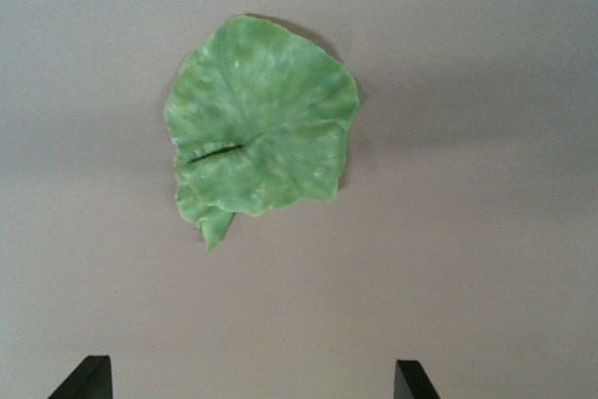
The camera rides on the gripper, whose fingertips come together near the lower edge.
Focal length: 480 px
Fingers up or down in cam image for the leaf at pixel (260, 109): Up.
